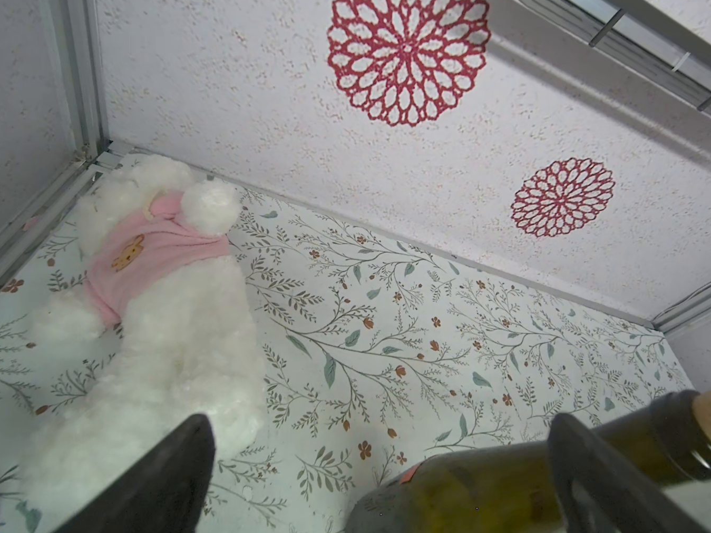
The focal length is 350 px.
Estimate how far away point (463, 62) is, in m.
0.466
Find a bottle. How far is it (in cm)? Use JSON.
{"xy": [475, 499], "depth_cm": 20.6}
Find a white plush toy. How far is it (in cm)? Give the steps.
Position in the image: (165, 279)
Edge pixels: (30, 331), (258, 346)
Apparent size = sqrt((258 - 30)^2 + (346 - 331)^2) = 228 px
Real size ≈ 20.4 cm
Distance from the camera = focal length * real size / apparent size = 350 * 20.4 / 228 = 31.3 cm
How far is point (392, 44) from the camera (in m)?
0.450
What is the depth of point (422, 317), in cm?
53.3
